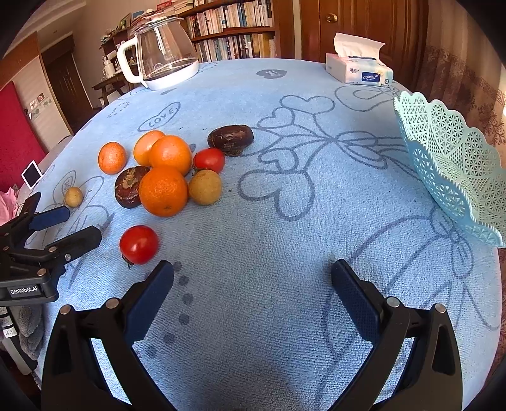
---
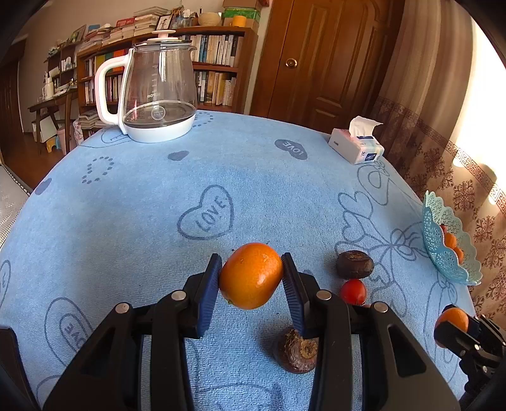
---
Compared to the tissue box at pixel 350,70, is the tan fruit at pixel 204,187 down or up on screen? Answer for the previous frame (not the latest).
down
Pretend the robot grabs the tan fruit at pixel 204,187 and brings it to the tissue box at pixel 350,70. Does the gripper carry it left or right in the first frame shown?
right
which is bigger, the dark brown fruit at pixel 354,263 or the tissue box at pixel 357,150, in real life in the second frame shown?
tissue box
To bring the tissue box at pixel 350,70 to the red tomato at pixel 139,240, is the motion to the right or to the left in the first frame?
left
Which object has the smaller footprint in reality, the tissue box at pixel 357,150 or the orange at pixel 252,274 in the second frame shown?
orange
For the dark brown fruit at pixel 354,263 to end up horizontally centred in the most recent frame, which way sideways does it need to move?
left
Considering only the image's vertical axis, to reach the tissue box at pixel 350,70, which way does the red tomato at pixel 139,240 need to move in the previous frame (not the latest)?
up
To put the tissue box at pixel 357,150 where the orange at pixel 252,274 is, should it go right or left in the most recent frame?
left
